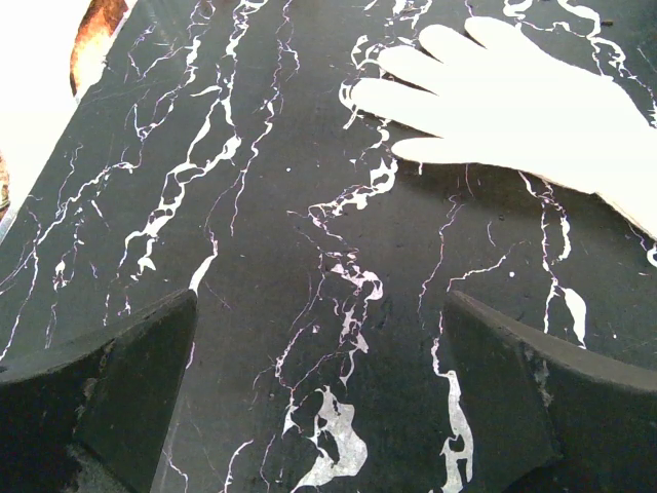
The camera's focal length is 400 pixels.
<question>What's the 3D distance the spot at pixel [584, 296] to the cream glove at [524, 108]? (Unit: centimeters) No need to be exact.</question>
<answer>12</answer>
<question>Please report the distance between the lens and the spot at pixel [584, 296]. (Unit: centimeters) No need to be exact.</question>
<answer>20</answer>
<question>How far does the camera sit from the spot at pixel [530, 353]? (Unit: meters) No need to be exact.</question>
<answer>0.09</answer>
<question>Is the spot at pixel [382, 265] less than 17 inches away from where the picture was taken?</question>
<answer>Yes.</answer>
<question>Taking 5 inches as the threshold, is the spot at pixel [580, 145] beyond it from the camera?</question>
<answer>Yes.</answer>
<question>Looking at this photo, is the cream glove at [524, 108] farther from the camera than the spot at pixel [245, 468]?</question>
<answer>Yes.</answer>
